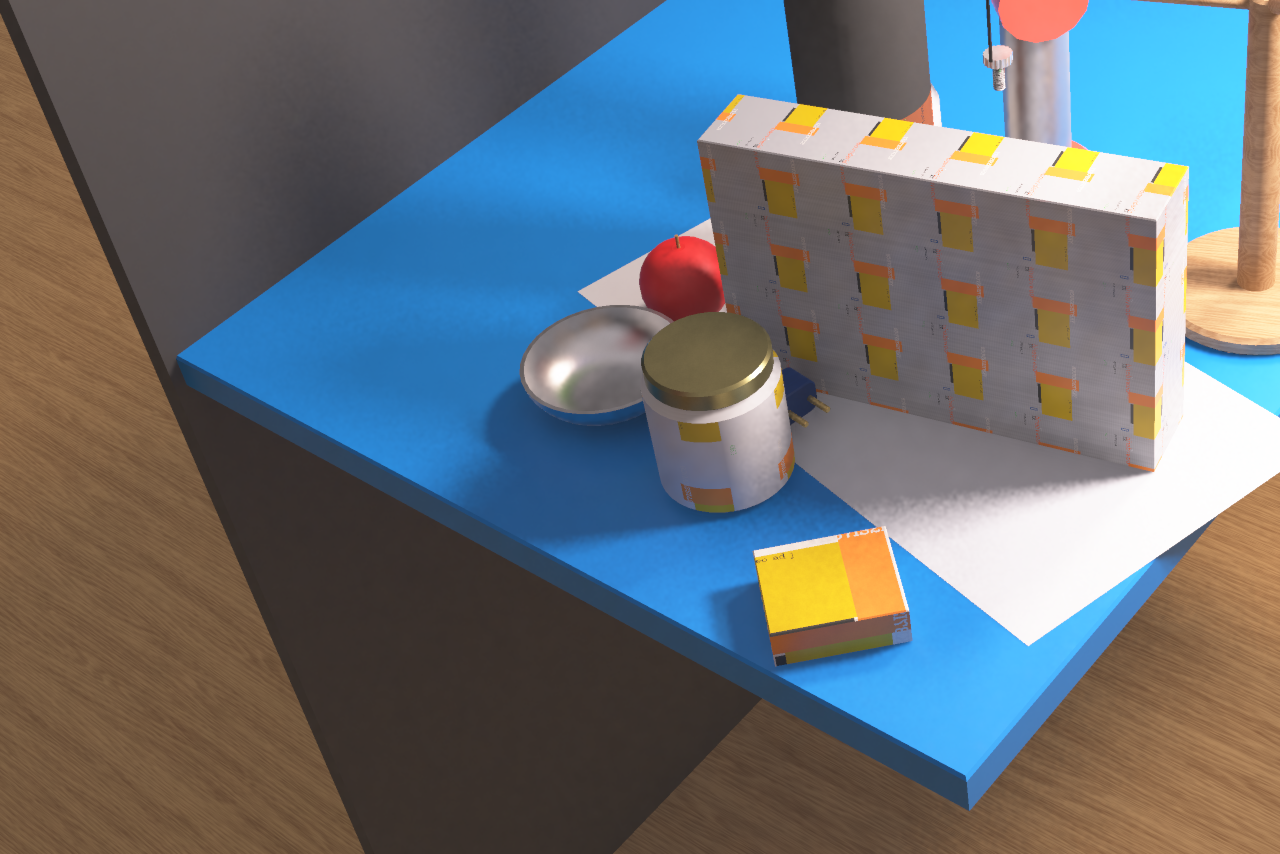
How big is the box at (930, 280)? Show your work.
Physical span ≈ 29.8 cm
Opposite edges: (715, 246), (1185, 321)
Apparent span = √((1185 - 715)² + (321 - 246)²) = 476 px
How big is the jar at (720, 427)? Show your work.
Physical span ≈ 12.5 cm
Opposite edges: (698, 314), (737, 510)
Apparent span = √((737 - 698)² + (510 - 314)²) = 200 px
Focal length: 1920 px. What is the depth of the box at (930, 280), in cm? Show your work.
Depth = focal length · physical span / apparent span = 1920 · 29.8 / 476 = 120.2 cm
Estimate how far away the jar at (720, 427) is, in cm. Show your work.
Depth = focal length · physical span / apparent span = 1920 · 12.5 / 200 = 120.0 cm
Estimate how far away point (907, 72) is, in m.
1.217
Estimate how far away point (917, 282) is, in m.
1.175
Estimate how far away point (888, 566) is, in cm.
112.0
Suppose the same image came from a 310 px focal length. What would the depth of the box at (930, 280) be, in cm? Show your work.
Depth = focal length · physical span / apparent span = 310 · 29.8 / 476 = 19.4 cm
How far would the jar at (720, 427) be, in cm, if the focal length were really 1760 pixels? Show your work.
Depth = focal length · physical span / apparent span = 1760 · 12.5 / 200 = 110.0 cm
